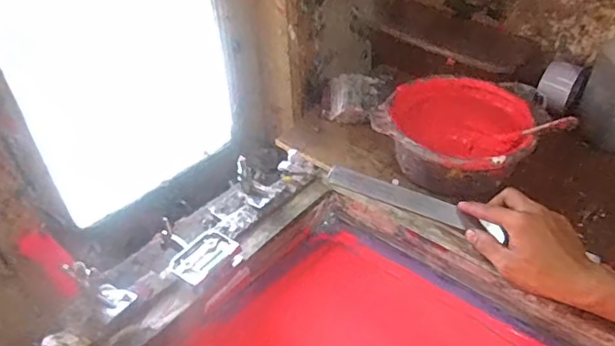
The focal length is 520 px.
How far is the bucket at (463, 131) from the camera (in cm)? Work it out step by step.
Edges: (371, 125), (536, 125)
Actual size ≈ 22.2 cm
Size in the image = 536 - 371 = 165 px
Distance from the camera = focal length × actual size / size in the image = 520 × 22.2 / 165 = 70.0 cm
